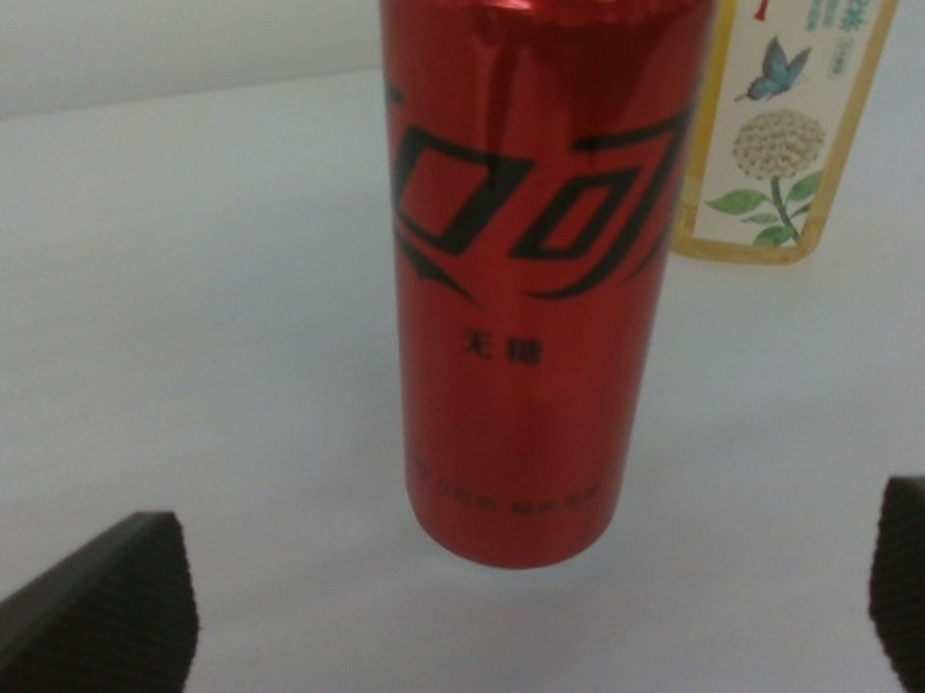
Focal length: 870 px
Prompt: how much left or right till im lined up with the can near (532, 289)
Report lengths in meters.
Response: right 0.003m

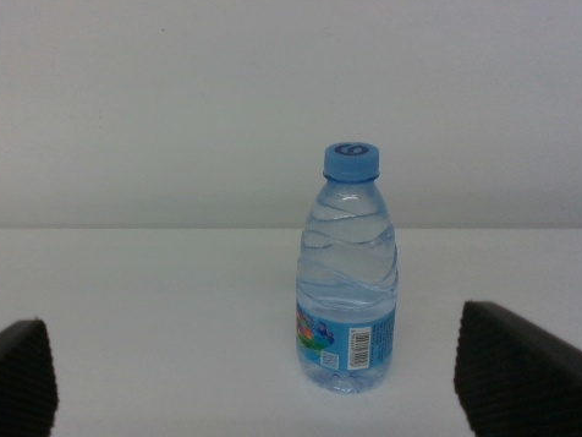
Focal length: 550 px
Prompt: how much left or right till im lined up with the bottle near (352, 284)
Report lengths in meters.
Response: right 0.065m

